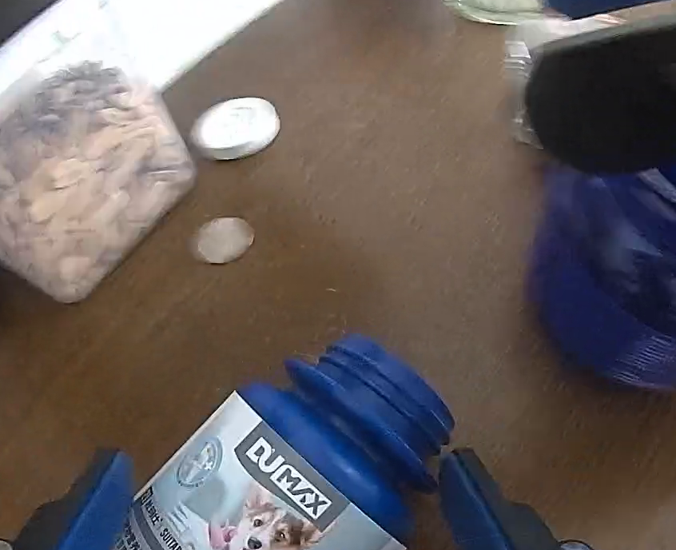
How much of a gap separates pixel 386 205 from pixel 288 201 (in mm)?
44

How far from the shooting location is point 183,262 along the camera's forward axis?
210 millimetres

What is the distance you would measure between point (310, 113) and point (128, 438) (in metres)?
0.18

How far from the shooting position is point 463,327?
17.2 centimetres

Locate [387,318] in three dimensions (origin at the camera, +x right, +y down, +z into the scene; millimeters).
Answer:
(18, 16, 179)

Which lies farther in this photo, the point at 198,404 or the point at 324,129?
the point at 324,129

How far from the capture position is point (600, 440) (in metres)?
0.14

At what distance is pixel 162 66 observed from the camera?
28.9 cm

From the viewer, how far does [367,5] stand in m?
0.30

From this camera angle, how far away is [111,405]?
178 millimetres

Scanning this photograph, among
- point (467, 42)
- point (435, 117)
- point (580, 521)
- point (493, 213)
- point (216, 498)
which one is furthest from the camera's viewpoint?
point (467, 42)

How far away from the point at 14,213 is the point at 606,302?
0.20m

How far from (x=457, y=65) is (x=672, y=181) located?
0.18 metres

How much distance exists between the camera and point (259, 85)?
0.27 m

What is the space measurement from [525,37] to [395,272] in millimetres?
114

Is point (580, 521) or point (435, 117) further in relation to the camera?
point (435, 117)

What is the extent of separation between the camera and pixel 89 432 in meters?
0.17

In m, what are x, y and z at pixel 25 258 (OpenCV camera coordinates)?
(-0.127, -0.010, 0.173)

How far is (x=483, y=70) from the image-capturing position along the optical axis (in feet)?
0.81

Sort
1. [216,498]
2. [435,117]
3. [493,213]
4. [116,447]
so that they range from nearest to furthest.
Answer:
[216,498] < [116,447] < [493,213] < [435,117]

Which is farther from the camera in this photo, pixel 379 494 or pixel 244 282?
pixel 244 282

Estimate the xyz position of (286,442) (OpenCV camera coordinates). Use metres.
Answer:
(-0.011, 0.035, 0.099)

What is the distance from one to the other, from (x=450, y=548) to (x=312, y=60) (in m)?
0.26
